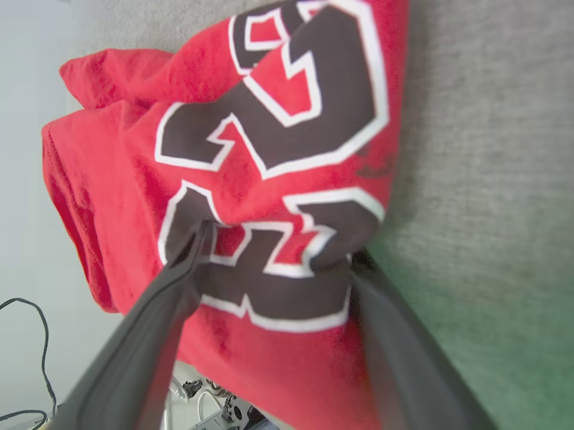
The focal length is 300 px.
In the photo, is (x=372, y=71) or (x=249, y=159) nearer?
(x=372, y=71)

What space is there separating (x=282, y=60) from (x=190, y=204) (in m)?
0.06

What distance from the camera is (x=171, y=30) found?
0.15 meters

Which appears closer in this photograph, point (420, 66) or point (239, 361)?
point (420, 66)

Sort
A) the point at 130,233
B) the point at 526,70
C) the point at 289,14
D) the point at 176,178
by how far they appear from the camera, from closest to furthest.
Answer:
the point at 526,70 → the point at 289,14 → the point at 176,178 → the point at 130,233

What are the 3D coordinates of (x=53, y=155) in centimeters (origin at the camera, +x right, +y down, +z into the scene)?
(-15.3, -3.9, 17.8)

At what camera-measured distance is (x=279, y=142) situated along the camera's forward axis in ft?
0.28

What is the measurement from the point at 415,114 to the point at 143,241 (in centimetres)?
12.3

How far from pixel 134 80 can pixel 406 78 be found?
135mm

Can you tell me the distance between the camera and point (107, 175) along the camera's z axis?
15.3 cm

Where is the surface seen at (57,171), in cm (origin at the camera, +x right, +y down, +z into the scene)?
(-15.3, -2.9, 18.1)

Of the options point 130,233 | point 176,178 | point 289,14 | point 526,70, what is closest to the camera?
point 526,70

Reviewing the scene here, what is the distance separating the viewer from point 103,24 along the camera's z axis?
0.737ft

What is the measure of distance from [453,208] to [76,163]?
196 mm

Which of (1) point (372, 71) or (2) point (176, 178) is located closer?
(1) point (372, 71)

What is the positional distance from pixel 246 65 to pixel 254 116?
0.02 m

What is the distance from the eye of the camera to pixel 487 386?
0.08 metres

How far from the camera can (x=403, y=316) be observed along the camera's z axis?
7.0 centimetres

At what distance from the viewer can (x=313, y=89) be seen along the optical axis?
0.253 feet

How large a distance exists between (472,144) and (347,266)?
4.3 cm

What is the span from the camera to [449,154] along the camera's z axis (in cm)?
7.2

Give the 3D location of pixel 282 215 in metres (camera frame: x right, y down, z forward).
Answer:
(-0.001, 0.000, 0.085)

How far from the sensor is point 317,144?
0.08m
